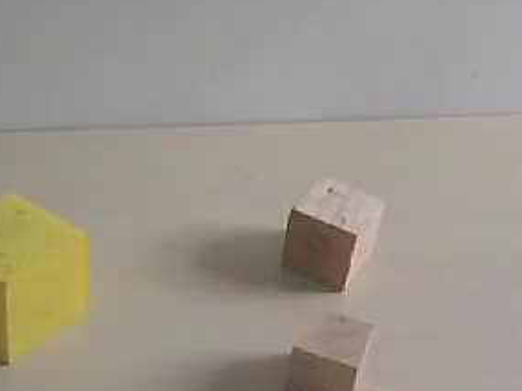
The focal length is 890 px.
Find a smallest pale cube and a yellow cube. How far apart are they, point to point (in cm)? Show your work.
Smallest pale cube: pixel (330, 353), depth ≈ 49.2 cm
Yellow cube: pixel (11, 262), depth ≈ 47.8 cm
Difference across the image ≈ 17.7 cm
Depth difference = 49.2 − 47.8 = 1.4 cm
Straight-line distance = √(difference across the image² + depth difference²) = √(17.7² + 1.4²) = 17.8 cm
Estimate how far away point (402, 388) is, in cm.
53.5
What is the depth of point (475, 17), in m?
0.759
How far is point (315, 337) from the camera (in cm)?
50.0
